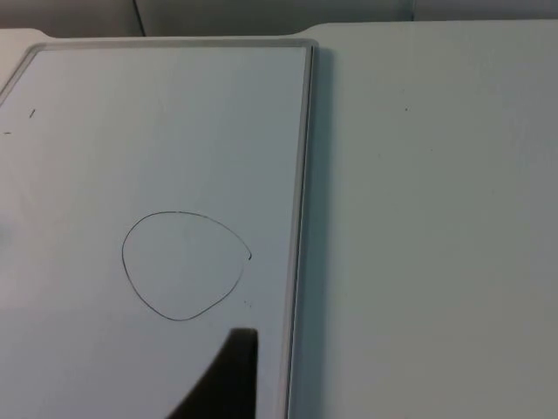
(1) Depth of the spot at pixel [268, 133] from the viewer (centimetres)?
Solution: That's 57.5 centimetres.
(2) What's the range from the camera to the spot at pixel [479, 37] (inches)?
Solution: It's 26.4 inches away.
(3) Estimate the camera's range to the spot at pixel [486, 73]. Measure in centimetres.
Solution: 62.0 centimetres, roughly.
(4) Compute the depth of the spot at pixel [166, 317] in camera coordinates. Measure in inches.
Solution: It's 17.1 inches away.
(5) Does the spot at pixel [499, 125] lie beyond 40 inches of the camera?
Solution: no
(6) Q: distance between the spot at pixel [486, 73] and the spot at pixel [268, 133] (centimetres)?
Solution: I'd say 26.7 centimetres.
